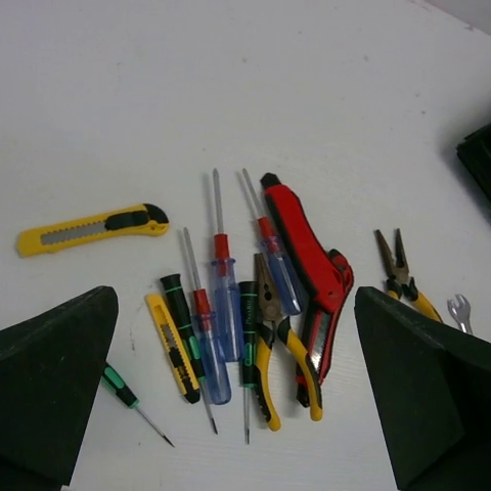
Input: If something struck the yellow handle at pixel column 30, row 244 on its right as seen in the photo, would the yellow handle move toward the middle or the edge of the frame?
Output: The edge
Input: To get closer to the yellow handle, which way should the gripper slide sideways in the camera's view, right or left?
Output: Left
